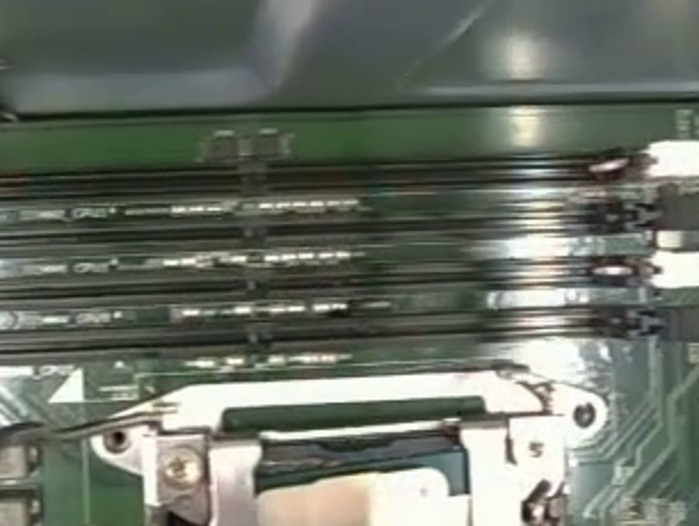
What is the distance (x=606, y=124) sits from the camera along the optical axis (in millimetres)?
190

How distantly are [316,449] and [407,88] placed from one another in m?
0.071

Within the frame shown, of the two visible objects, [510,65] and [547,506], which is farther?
[547,506]

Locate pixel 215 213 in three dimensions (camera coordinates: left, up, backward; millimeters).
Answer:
(26, 10, -176)

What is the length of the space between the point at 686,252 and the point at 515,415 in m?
0.044

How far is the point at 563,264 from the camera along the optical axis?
18.7 cm

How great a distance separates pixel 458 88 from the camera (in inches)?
7.01

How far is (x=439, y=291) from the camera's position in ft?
0.601

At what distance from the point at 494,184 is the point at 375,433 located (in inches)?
2.15

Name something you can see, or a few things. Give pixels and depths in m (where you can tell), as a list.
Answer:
- cpu cover (211, 506): 0.169 m
- thin wire lever (51, 433)

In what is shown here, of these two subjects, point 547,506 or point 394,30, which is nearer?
point 394,30

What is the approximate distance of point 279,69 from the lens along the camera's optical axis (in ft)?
0.519

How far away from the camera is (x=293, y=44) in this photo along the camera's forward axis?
0.462 feet

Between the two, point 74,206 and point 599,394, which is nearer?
point 74,206

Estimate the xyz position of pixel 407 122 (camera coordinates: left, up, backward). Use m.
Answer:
(-0.011, 0.028, -0.182)

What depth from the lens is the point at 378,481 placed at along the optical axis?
0.573 feet

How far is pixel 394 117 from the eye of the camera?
0.597 ft
